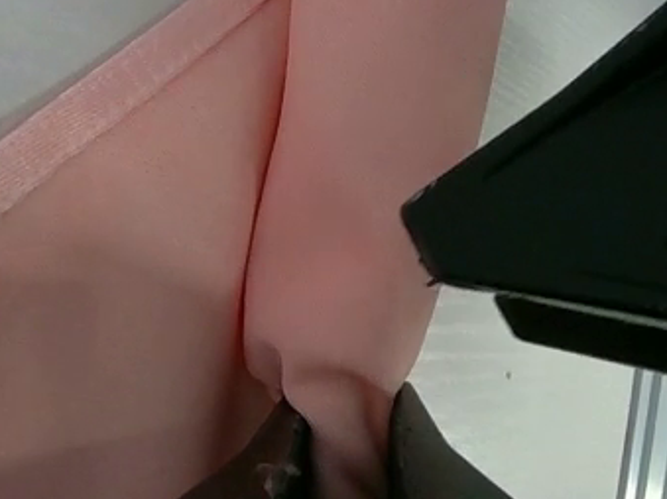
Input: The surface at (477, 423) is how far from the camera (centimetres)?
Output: roughly 20.2 centimetres
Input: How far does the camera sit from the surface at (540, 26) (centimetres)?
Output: roughly 20.9 centimetres
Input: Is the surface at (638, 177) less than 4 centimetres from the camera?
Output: no
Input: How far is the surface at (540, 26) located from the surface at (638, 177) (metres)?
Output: roughly 0.128 metres
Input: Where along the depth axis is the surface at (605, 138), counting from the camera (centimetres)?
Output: roughly 9.7 centimetres
